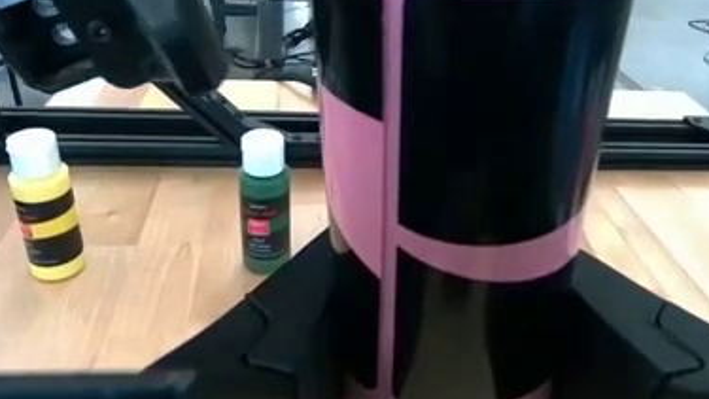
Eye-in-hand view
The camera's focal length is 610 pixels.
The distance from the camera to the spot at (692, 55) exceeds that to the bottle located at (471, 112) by 3321 mm.
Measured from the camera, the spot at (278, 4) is 2907 mm away.
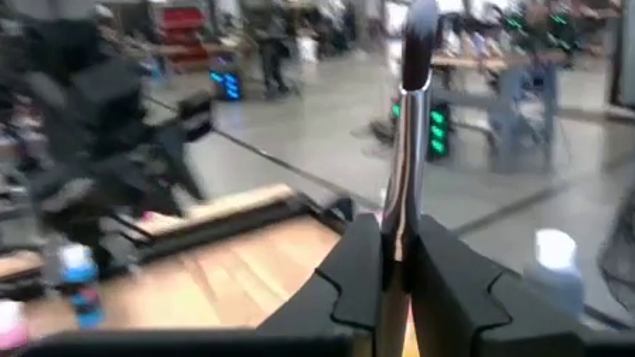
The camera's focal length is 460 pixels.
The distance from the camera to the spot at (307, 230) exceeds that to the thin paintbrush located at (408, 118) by 721 mm.
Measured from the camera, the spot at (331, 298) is 67 mm away.
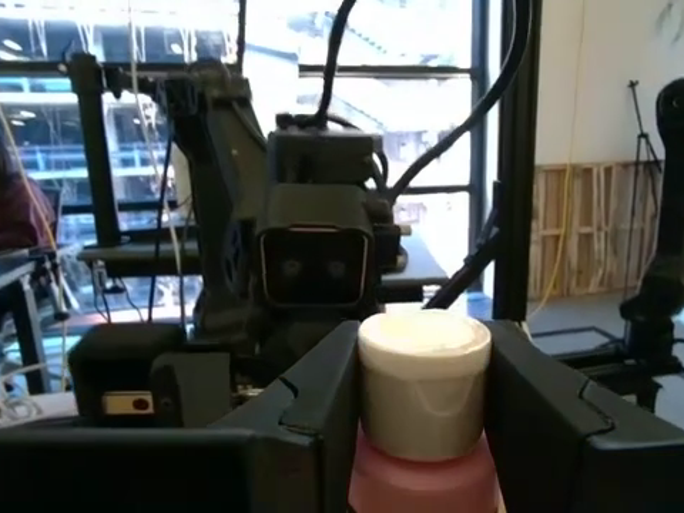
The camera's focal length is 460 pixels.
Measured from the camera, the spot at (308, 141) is 239 mm away.
